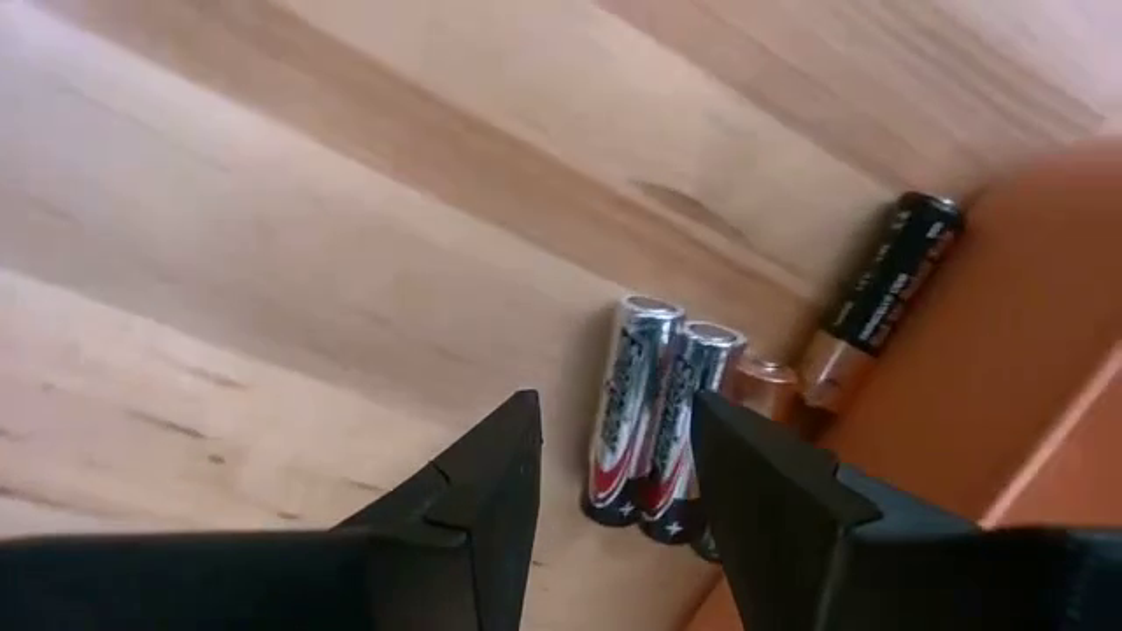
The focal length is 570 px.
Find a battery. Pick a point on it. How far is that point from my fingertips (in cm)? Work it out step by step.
Where the fingertips would meet: pixel (628, 413), depth ≈ 10.9 cm
Battery: pixel (649, 318), depth ≈ 11.4 cm
Forward = object depth - fingertip depth = 11.4 - 10.9 = 0.5 cm
Right of the fingertips ≈ 0.5 cm
Down from the fingertips ≈ -1.8 cm
Total distance = √(forward² + right² + down²) = √(0.5² + 0.5² + (-1.8)²) = 1.9 cm
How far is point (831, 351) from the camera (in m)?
0.125
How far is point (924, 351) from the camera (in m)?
0.110
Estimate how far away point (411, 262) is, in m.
0.111
